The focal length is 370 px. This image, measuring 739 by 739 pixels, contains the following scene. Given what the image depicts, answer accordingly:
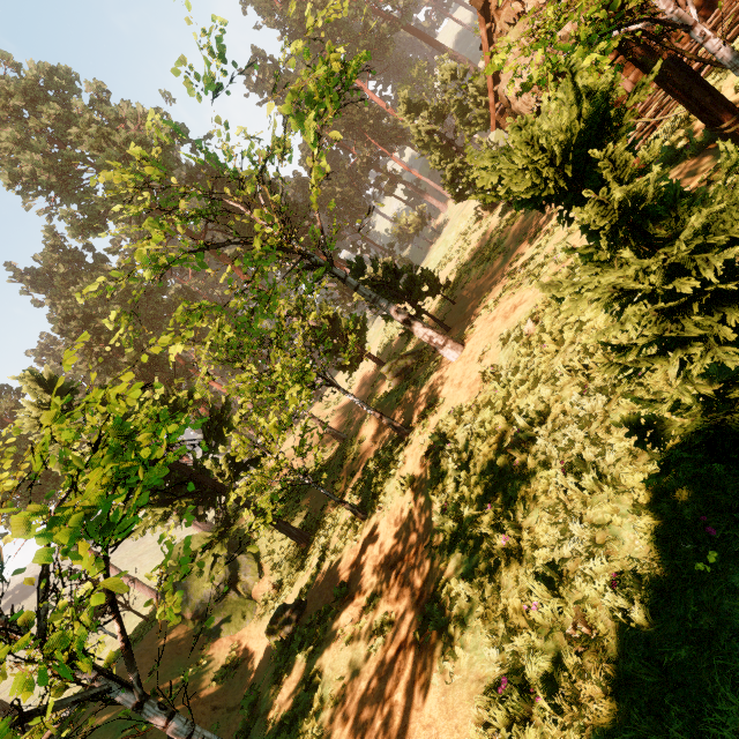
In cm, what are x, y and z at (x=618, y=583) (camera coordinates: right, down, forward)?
(252, 217, 374)

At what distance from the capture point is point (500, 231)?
853 inches

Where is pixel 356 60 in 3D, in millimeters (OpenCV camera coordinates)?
(-355, -8248, 9867)

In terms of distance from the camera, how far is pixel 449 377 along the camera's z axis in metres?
13.8

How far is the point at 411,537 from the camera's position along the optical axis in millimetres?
9477

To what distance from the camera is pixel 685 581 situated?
329 cm

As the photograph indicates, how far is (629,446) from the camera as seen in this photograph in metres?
4.83

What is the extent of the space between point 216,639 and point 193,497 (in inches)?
270

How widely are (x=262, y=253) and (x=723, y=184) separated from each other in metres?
11.6

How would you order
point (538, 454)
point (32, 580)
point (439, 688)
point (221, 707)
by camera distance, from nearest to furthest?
point (32, 580) → point (439, 688) → point (538, 454) → point (221, 707)

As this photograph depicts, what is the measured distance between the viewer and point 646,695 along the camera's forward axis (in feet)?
9.41

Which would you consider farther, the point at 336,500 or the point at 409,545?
the point at 336,500

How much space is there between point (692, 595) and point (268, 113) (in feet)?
28.7

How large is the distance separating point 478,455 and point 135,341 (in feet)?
133

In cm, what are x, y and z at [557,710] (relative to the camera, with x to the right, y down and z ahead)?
(177, 322, 349)

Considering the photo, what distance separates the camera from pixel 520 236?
1794 centimetres

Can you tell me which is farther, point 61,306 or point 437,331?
point 61,306

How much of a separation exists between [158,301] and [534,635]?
48.4m

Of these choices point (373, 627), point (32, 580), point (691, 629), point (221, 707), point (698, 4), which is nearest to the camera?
point (691, 629)

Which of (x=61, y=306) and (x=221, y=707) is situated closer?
(x=221, y=707)

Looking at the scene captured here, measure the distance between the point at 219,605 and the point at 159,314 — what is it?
36.0 metres

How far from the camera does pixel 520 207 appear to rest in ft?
7.57

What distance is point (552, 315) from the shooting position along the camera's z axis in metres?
8.92
